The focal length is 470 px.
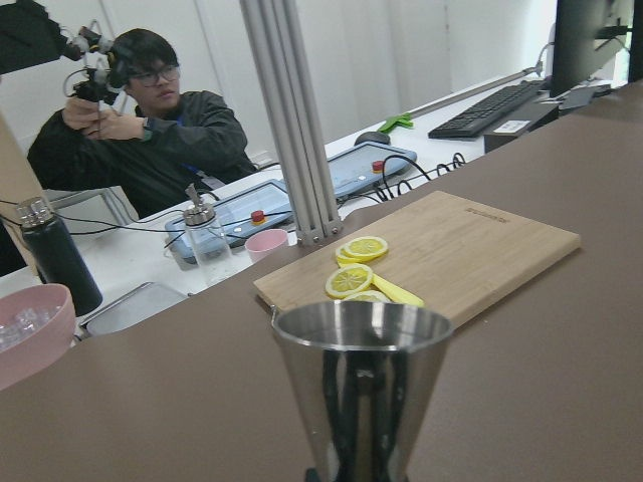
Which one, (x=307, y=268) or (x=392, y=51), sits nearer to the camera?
(x=307, y=268)

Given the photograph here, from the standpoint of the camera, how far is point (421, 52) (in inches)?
96.56

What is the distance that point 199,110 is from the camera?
58.51 inches

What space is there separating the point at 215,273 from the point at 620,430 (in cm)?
61.3

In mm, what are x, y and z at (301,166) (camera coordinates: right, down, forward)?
(-28, -107, 647)

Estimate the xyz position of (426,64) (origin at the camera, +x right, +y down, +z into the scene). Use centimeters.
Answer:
(54.9, -94.2, 245.9)

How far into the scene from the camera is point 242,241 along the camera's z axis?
94.9cm

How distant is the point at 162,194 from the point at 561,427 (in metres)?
1.350

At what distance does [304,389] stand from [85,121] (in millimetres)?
1250

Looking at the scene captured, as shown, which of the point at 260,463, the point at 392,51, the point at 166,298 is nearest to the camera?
the point at 260,463

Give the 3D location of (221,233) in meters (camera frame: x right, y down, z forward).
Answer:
(-0.169, -0.017, 0.785)

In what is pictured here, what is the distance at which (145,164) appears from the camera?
1458mm

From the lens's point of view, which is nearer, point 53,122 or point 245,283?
point 245,283

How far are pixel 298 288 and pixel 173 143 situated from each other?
0.904 m

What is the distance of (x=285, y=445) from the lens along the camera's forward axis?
402 millimetres

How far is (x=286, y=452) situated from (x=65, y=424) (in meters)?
0.254

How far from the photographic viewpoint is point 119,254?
110.0 cm

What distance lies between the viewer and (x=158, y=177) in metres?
1.471

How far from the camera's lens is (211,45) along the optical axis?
2496mm

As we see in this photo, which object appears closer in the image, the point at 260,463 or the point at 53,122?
the point at 260,463

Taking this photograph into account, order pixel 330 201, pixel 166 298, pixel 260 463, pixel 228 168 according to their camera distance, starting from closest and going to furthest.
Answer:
pixel 260 463, pixel 330 201, pixel 166 298, pixel 228 168

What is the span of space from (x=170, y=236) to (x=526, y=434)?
0.896 m

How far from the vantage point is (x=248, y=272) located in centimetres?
67.1
